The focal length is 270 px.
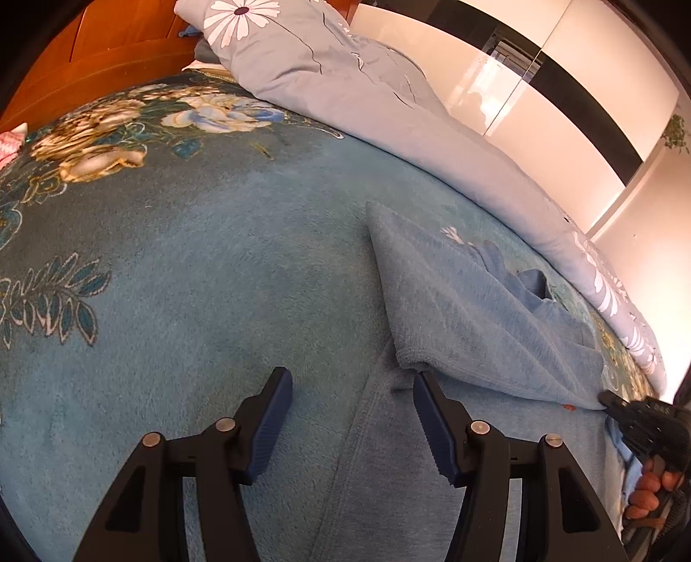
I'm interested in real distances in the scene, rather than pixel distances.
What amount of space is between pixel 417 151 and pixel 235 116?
0.278 m

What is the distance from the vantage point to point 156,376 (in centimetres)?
9.3

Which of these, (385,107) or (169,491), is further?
(385,107)

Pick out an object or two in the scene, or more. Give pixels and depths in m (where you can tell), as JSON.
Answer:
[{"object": "blue fleece garment", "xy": [466, 311], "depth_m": 0.165}, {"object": "orange wooden headboard", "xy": [99, 48]}, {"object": "teal floral blanket", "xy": [181, 242], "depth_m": 0.139}]

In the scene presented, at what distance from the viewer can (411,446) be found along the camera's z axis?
115mm

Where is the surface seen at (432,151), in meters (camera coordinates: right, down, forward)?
(0.129, -0.242, 0.355)

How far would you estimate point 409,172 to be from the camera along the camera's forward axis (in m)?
0.344

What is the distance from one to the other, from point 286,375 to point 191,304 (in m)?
0.064

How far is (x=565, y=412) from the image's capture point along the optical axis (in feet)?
0.573

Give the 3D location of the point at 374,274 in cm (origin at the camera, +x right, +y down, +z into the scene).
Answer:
(1.7, -2.2, 18.4)

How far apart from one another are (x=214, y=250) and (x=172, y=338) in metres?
0.062

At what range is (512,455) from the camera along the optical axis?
0.063 m

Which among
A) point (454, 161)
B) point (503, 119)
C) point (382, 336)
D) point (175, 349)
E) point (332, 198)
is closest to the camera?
point (175, 349)

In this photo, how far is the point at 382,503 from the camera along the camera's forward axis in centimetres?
9.4

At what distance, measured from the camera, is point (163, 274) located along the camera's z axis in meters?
0.122

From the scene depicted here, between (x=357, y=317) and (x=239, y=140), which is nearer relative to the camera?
(x=357, y=317)

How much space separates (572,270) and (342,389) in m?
0.506

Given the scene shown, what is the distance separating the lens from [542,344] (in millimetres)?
186
